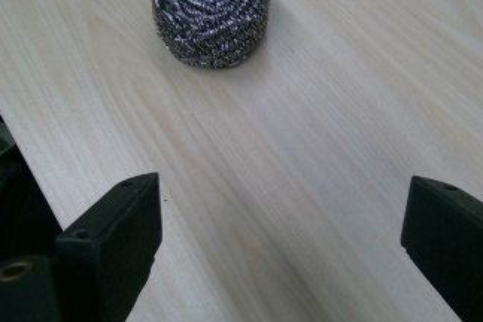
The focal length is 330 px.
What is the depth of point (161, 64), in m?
0.180
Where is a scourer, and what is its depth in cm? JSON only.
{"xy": [209, 23], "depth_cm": 14.6}
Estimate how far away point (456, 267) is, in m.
0.076
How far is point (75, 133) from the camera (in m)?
0.171
